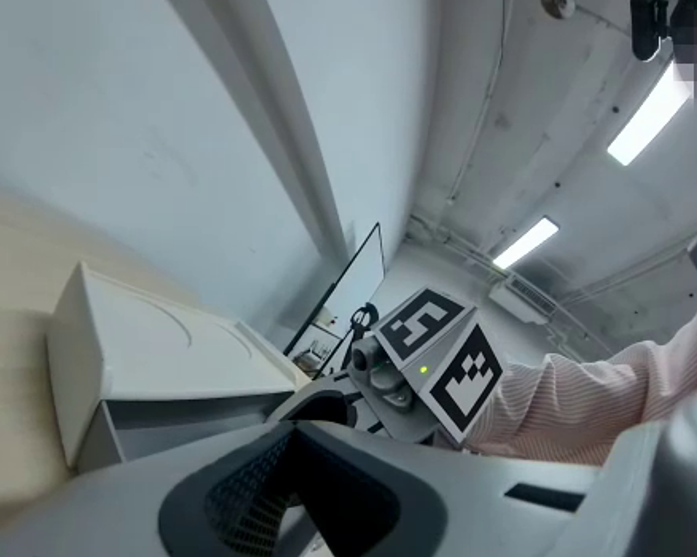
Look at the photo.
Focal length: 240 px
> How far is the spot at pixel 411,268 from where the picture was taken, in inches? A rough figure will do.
It's about 169 inches away.
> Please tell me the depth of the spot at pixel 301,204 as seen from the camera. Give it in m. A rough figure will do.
I'd estimate 1.35 meters.
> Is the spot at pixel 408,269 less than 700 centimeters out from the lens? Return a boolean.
True
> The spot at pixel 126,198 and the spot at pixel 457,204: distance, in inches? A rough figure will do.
That's roughly 142 inches.
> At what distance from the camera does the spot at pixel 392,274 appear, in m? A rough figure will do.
The camera is 4.29 meters from the spot at pixel 392,274.
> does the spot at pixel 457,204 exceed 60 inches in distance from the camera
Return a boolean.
True
